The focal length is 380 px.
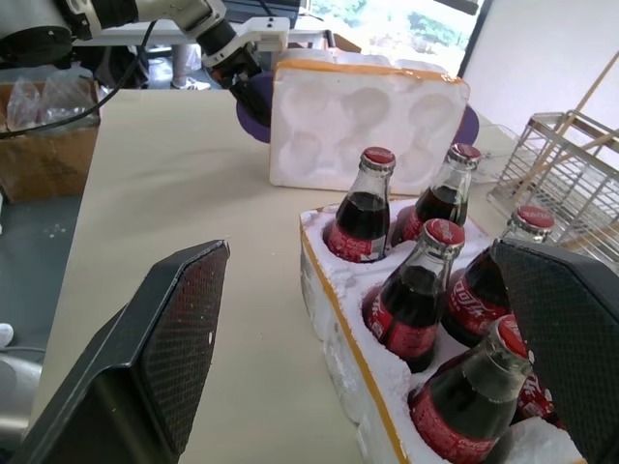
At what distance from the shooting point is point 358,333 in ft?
0.909

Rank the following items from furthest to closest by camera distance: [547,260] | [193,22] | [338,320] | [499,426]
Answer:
[193,22] > [338,320] > [499,426] > [547,260]

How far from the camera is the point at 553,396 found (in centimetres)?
7.5

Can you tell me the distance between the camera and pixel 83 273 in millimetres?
412

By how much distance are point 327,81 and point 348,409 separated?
0.366 meters

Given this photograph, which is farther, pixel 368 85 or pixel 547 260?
pixel 368 85

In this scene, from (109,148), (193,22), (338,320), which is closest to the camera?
(338,320)

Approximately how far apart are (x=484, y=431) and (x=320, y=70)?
401mm

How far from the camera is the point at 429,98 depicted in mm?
488

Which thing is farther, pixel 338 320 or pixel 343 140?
pixel 343 140

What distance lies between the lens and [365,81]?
471 mm

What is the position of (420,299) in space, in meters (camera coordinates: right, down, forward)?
(0.078, 0.046, 0.258)

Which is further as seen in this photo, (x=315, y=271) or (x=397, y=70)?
(x=397, y=70)

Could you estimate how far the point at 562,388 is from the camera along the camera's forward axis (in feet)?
0.238

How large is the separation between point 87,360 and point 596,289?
85 millimetres

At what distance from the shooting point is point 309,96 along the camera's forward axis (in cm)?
47.8

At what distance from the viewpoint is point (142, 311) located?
0.064 meters

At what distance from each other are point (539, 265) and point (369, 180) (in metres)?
0.230

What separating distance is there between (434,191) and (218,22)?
0.325 metres

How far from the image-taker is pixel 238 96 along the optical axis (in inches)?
19.83

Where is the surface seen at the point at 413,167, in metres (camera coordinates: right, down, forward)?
(0.156, -0.092, 0.548)

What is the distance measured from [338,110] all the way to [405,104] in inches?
3.42

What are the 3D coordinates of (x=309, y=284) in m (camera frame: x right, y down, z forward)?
(0.003, 0.051, 0.365)
